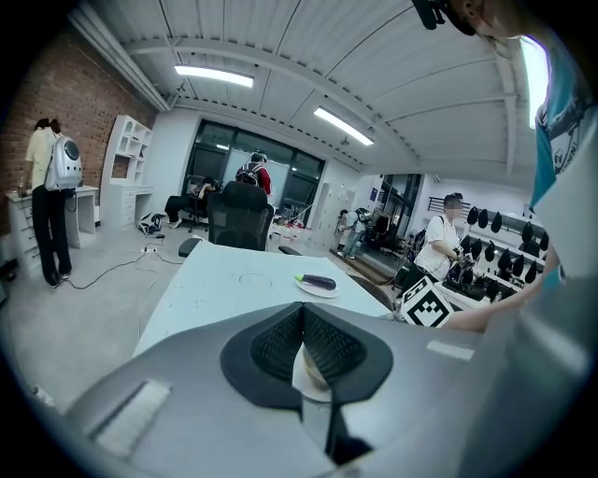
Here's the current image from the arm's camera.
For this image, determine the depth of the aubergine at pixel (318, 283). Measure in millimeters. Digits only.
499

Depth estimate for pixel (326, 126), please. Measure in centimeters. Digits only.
256.3

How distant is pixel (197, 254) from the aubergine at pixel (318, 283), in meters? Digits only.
0.465

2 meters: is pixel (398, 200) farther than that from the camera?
yes

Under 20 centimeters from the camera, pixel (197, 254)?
no

